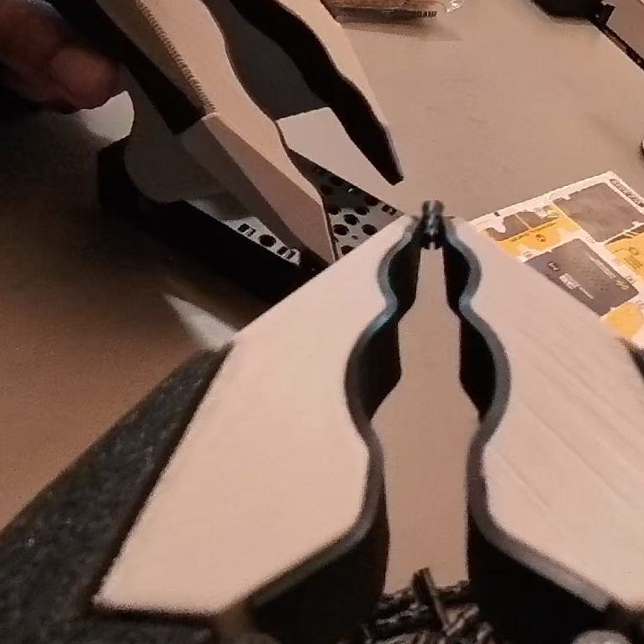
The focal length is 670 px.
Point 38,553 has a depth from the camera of 7.6 centimeters.
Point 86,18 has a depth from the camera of 19.1 centimeters.
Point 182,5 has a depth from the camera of 20.4 centimeters.
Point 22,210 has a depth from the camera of 26.2 centimeters.
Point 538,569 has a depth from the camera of 6.6 centimeters.
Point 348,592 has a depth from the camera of 7.2 centimeters.
